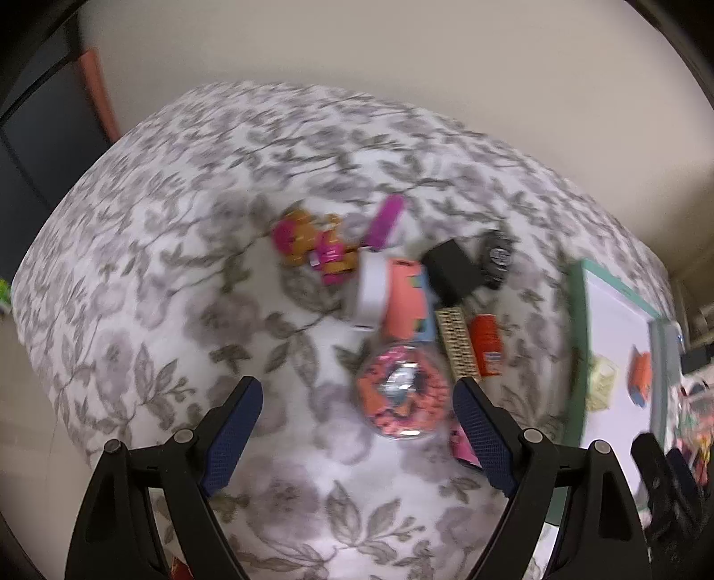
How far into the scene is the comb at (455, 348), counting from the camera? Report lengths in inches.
about 7.9 in
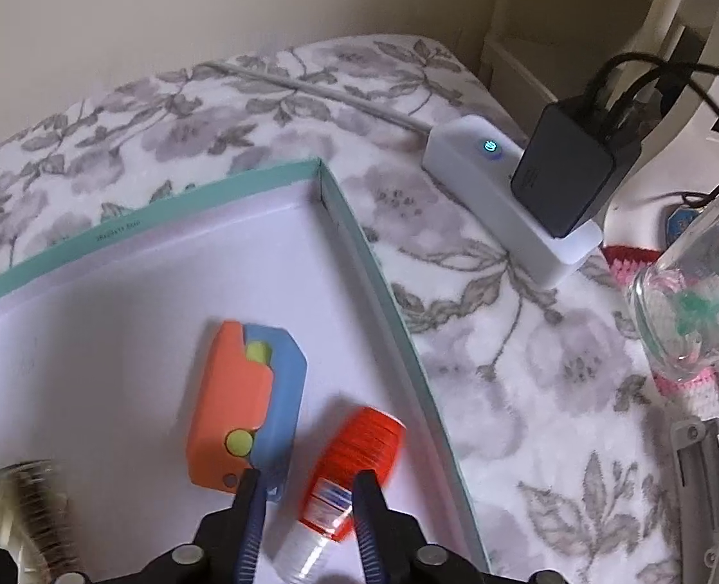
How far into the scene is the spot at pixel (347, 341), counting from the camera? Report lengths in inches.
about 7.0 in
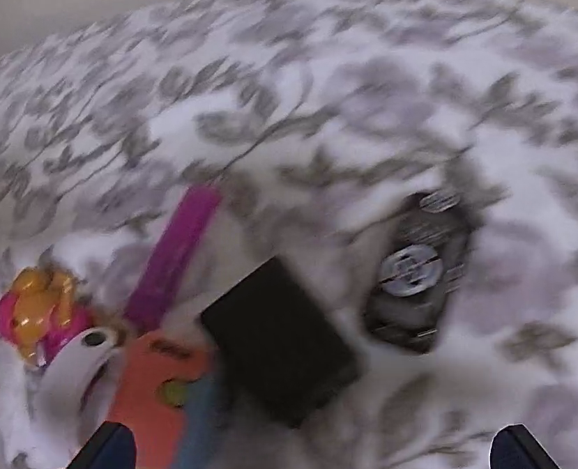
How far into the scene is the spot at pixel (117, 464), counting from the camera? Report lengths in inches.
about 3.5 in
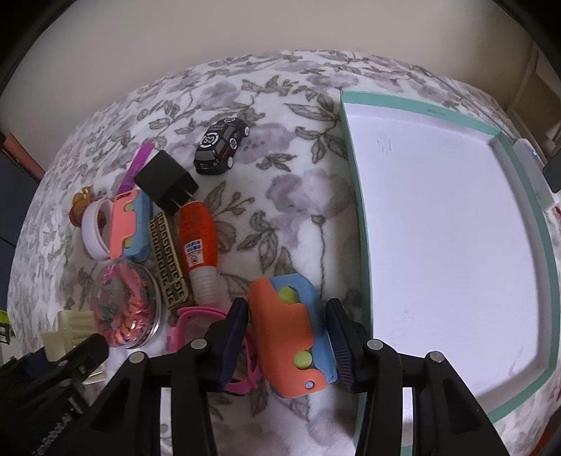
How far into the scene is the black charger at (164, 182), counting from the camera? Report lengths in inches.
about 5.9 in
